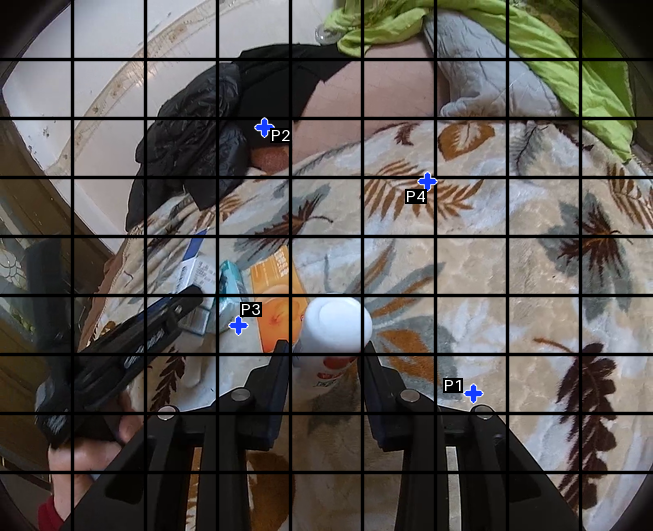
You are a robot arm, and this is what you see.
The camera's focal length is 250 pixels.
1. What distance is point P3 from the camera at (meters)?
Approx. 0.242 m.
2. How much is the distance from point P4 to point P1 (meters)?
Approx. 0.238 m.
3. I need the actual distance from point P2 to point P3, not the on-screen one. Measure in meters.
Approx. 0.428 m.
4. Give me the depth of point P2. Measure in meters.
Approx. 0.450 m.
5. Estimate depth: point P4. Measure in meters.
Approx. 0.264 m.
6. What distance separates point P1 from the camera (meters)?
Approx. 0.124 m.
